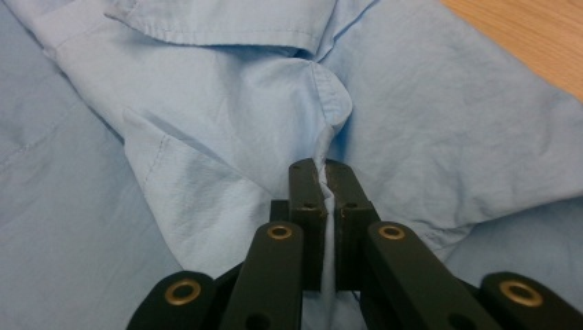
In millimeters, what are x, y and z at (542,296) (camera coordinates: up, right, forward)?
(-23, 45, 53)

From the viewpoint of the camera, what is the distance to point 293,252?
62 millimetres

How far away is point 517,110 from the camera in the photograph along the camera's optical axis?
113mm

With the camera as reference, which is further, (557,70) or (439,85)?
(557,70)

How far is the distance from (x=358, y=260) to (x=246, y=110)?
0.083 m

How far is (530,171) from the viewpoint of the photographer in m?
0.102

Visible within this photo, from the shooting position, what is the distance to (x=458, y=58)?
0.124 m

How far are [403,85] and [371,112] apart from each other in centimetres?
1.9

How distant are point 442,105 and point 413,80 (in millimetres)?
16

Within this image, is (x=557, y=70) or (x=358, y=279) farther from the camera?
(x=557, y=70)

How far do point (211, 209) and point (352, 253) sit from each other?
1.88 inches

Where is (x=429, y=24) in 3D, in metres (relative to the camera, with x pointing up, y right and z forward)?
(0.063, 0.062, 0.132)

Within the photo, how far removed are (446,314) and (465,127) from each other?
9.1 centimetres

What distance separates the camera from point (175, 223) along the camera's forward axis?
9.5 cm

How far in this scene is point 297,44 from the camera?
140 millimetres

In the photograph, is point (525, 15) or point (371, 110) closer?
point (371, 110)

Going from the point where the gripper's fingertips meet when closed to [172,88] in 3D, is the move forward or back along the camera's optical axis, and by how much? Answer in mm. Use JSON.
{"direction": "forward", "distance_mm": 21}

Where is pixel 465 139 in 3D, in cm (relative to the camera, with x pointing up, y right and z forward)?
(1.0, 6.7, 11.4)

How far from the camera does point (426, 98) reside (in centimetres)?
12.3

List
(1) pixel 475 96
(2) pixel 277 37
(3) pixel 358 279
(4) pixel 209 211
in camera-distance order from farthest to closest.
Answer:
1. (2) pixel 277 37
2. (1) pixel 475 96
3. (4) pixel 209 211
4. (3) pixel 358 279

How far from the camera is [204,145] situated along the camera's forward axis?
0.117 meters

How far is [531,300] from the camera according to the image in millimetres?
52

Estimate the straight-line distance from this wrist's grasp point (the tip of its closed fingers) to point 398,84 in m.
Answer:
0.057

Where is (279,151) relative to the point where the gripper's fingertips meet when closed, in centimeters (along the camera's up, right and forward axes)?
(1.2, -1.3, 0.6)

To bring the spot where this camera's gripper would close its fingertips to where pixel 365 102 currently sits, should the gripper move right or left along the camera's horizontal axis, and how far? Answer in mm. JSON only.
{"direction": "right", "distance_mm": 23}

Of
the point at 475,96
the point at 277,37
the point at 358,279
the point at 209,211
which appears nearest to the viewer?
the point at 358,279

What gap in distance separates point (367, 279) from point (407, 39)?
0.360 feet
